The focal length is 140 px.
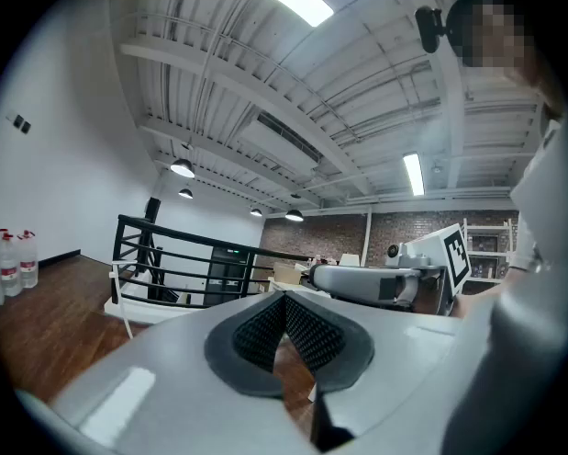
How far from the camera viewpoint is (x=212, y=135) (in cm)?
246.7

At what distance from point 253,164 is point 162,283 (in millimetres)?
5035

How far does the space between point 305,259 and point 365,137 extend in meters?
2.235

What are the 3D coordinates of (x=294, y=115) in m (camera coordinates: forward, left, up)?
(1.555, -0.142, 1.513)

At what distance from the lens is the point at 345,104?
54.26 inches

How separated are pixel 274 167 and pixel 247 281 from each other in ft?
9.584

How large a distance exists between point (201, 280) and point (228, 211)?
353.3cm

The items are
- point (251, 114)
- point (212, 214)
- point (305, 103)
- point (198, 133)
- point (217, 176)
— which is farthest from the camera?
point (212, 214)

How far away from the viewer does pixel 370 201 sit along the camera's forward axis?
322.6cm

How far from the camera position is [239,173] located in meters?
4.167

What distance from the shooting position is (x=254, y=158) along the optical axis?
3.186 meters

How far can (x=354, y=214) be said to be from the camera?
3.864 metres

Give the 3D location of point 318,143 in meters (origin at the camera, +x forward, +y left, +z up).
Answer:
(1.925, -0.548, 1.301)

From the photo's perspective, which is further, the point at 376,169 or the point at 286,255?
the point at 376,169

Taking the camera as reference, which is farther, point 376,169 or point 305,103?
point 376,169

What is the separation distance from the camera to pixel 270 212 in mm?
7607

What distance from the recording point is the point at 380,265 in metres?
2.961

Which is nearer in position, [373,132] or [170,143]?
[373,132]

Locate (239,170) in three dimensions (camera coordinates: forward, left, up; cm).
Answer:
(395.1, 138.2, 175.4)

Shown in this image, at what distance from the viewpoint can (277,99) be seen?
138.0cm

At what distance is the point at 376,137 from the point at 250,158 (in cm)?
275.8

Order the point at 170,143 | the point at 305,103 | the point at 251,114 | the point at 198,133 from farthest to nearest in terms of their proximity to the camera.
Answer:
the point at 170,143
the point at 198,133
the point at 251,114
the point at 305,103

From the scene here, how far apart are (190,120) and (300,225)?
4807 mm
